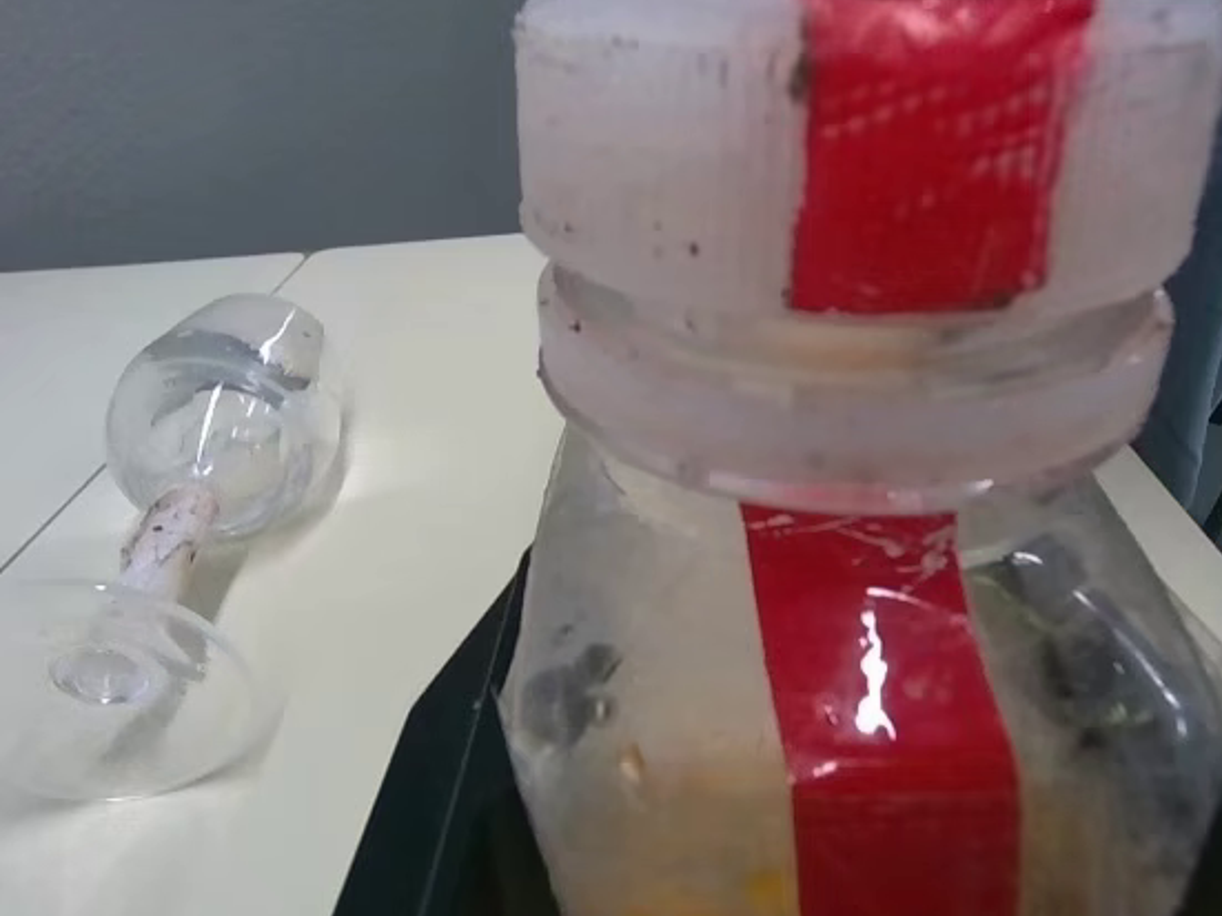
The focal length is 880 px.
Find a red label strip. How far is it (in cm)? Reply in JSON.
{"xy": [943, 67], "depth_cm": 5.7}
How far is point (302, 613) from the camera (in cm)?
27.3
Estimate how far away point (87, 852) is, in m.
0.21
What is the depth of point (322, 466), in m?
0.31
